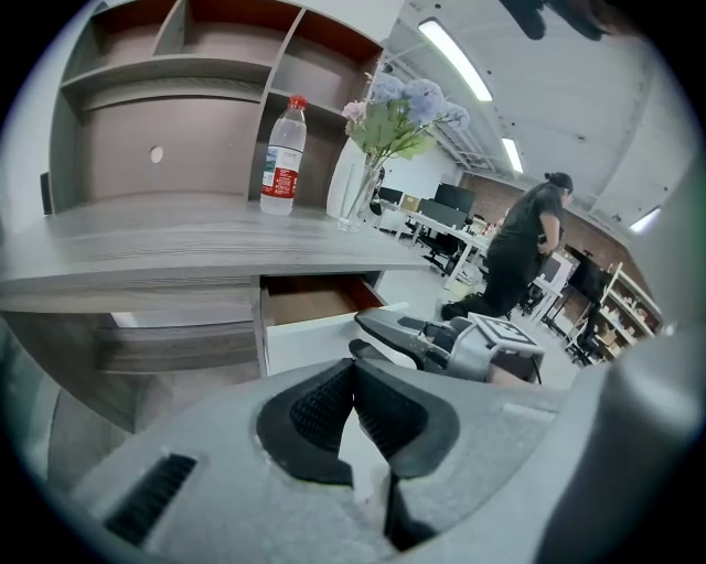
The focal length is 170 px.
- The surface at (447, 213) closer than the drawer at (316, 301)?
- no
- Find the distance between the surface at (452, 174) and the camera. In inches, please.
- 164.7 inches
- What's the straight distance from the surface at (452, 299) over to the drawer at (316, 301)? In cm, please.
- 216.9 centimetres
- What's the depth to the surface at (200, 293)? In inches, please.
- 6.1 inches
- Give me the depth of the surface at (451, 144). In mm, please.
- 3227 millimetres
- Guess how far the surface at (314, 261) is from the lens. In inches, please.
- 7.0 inches
